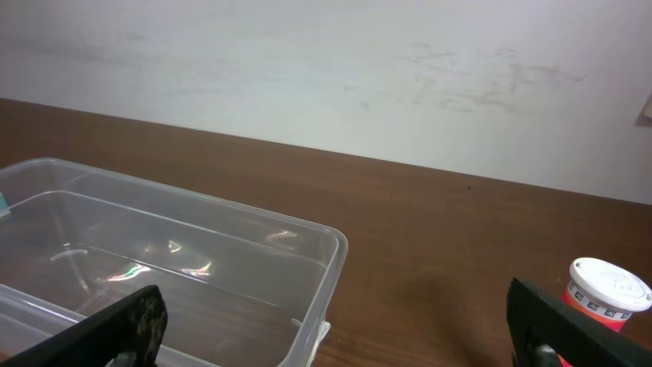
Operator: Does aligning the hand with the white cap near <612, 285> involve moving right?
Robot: yep
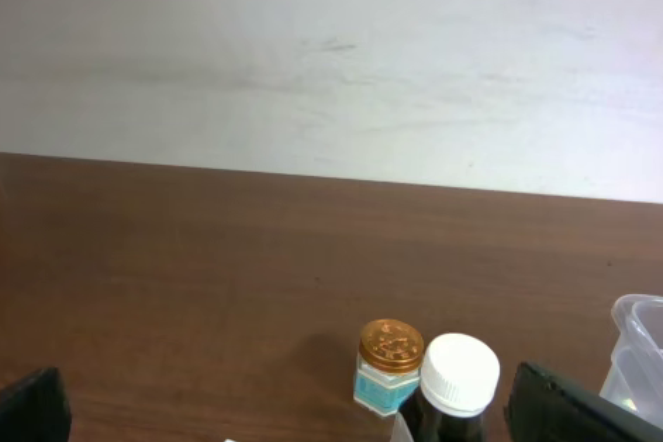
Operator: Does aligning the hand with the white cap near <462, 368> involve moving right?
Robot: yep
